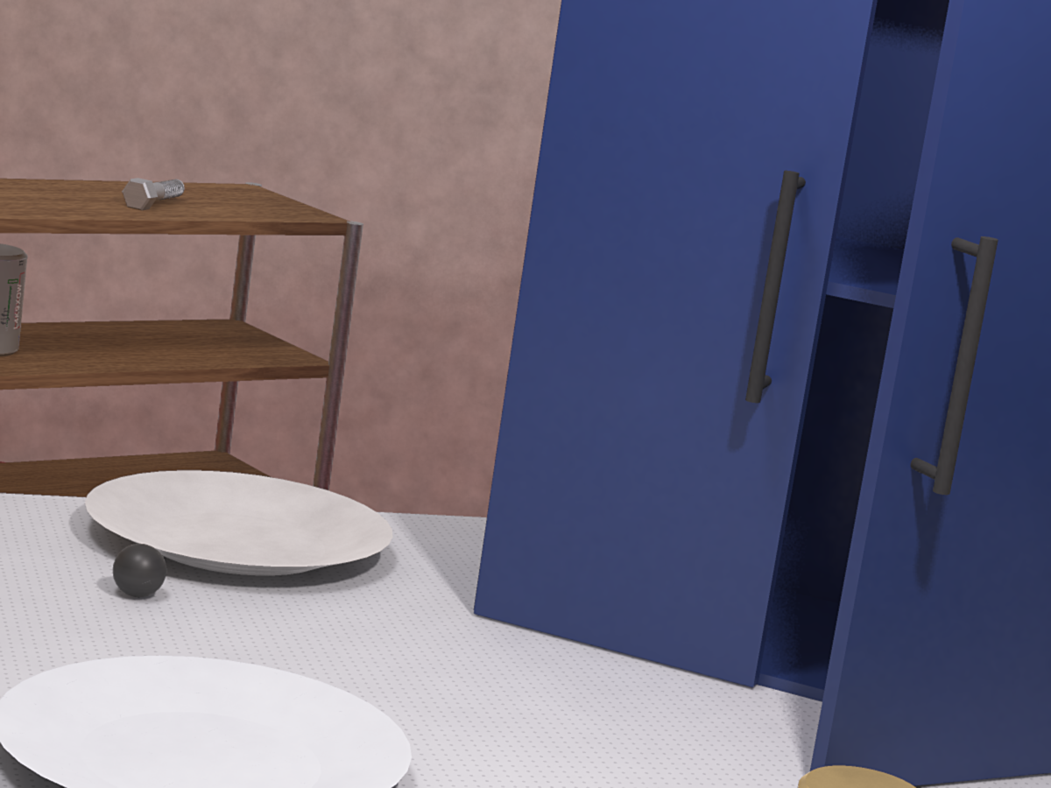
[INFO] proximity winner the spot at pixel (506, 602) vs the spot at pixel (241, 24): the spot at pixel (506, 602)
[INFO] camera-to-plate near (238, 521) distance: 6.5 feet
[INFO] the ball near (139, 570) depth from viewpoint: 5.8 feet
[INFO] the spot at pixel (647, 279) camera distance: 5.8 feet
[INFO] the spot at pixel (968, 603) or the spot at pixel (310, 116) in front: the spot at pixel (968, 603)
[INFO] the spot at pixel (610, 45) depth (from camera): 5.7 feet
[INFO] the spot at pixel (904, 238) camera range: 6.3 feet
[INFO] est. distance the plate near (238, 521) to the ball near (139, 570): 0.8 feet
